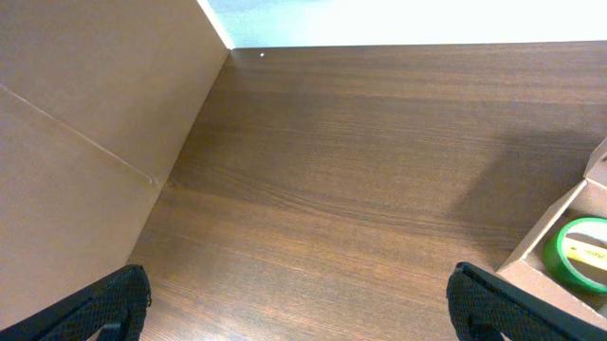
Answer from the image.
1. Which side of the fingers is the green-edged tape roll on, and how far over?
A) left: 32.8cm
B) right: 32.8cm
B) right: 32.8cm
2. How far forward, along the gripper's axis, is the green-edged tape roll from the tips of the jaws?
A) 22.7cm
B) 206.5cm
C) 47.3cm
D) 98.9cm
A) 22.7cm
